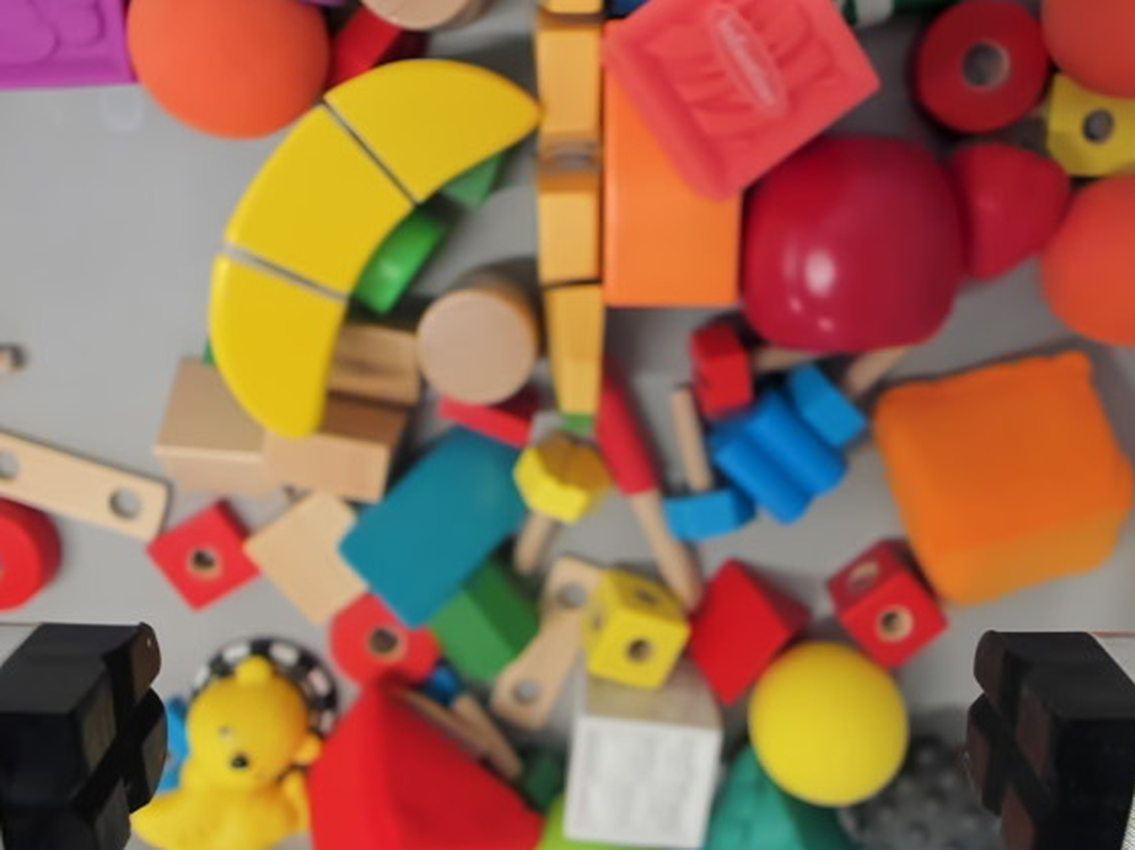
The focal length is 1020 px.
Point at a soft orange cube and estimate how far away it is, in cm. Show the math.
Pixel: (1002, 471)
Edge pixels: (979, 369), (1040, 582)
Span in pixels = sqrt((1040 - 979)**2 + (582 - 369)**2) = 222 px
True span ~ 9.0 cm
Depth = focal length * true span / span in pixels = 1020 * 9.0 / 222 = 41.4 cm
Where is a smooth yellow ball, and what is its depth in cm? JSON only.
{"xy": [827, 719], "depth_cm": 39.7}
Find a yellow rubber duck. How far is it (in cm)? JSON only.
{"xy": [233, 770], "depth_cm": 42.8}
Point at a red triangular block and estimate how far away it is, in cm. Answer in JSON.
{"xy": [404, 788], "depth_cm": 39.8}
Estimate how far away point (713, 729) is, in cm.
39.7
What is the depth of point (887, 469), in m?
0.406
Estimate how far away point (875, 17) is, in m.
0.358
